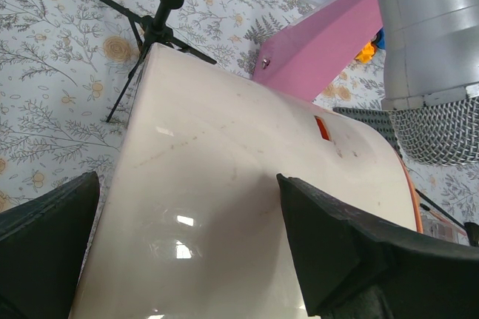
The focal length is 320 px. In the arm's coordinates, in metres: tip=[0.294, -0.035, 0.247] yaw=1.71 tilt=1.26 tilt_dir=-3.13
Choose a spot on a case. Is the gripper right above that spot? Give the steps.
Case: pixel (235, 134)
Going straight down, the gripper lands at: (189, 184)
Offset right in the image ≈ 0.017 m
Offset up in the image ≈ 0.023 m
Image right, in the arm's axes = (cos(yaw), sin(yaw)) = (cos(1.71), sin(1.71)) = (-0.139, 0.990)
Image up, in the arm's axes = (-sin(yaw), cos(yaw)) = (-0.990, -0.139)
Move = offset right * image right + offset up * image up = 0.017 * (-0.139, 0.990) + 0.023 * (-0.990, -0.139) = (-0.025, 0.014) m
Target = tip + move = (0.294, -0.035) + (-0.025, 0.014) = (0.269, -0.021) m
Length of the move = sqrt((-0.025)^2 + 0.014^2) = 0.029 m
Lined up (within 0.02 m)? 0.029 >= 0.02, so no
